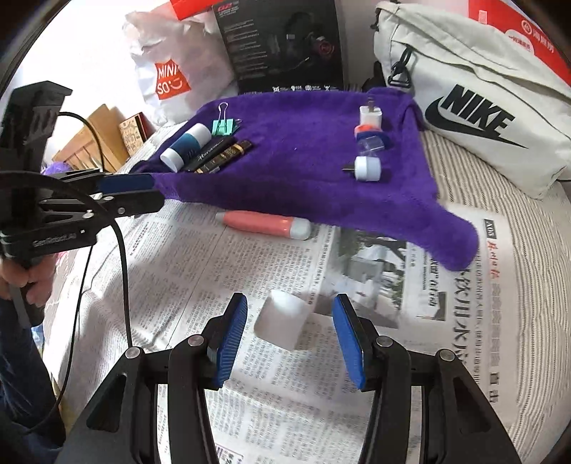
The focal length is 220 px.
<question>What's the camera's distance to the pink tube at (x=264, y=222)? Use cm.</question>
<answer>Roughly 17.8 centimeters.</answer>
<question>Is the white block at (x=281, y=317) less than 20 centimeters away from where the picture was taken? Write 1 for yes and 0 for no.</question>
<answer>1</answer>
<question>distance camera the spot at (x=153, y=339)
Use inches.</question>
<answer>Roughly 5.7 inches.</answer>
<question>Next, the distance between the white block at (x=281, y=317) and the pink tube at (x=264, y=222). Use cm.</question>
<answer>Roughly 9.3 centimeters.</answer>
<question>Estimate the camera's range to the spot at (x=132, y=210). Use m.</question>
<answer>Roughly 0.130 meters.</answer>
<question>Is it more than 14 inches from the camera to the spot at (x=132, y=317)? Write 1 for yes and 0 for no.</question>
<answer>0</answer>
